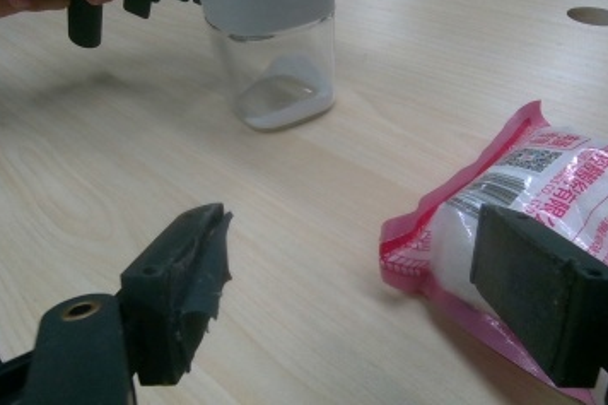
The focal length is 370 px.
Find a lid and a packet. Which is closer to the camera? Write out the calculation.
Lid: pixel (248, 16), depth ~ 22.0 cm
Packet: pixel (596, 190), depth ~ 14.5 cm
Depths: 14.5 < 22.0
Closer: packet
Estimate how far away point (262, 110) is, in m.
0.267
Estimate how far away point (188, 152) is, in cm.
24.9
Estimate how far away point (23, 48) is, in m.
0.385
